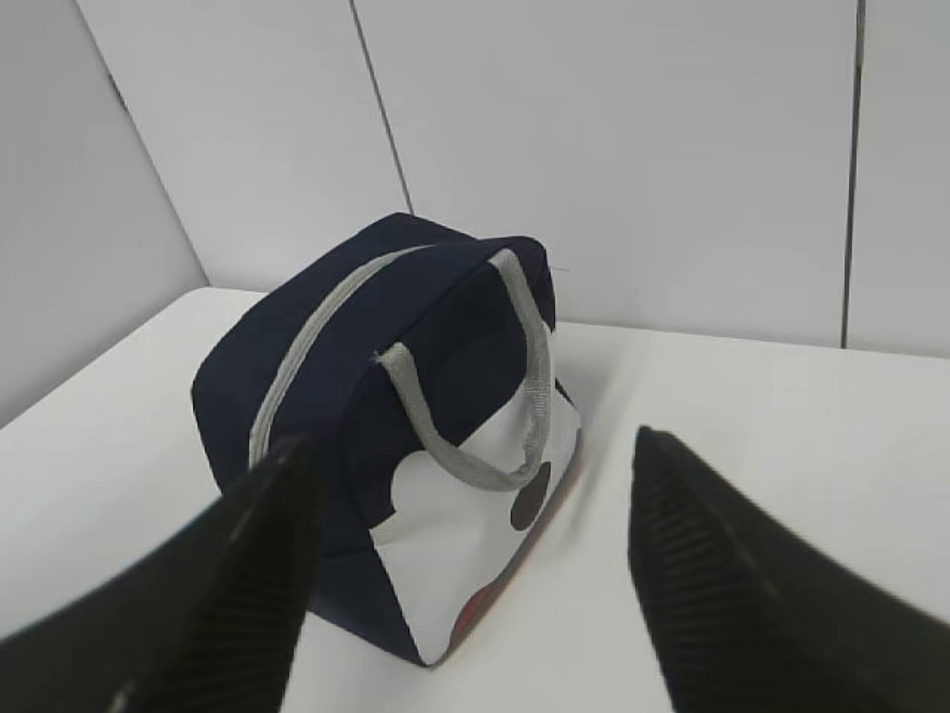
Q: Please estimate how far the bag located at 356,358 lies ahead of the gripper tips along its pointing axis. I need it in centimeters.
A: about 24.6 cm
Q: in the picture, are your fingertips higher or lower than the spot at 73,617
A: higher
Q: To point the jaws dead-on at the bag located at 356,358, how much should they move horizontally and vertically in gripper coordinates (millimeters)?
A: 56 mm left, 100 mm down
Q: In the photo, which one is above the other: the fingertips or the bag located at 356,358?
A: the bag located at 356,358
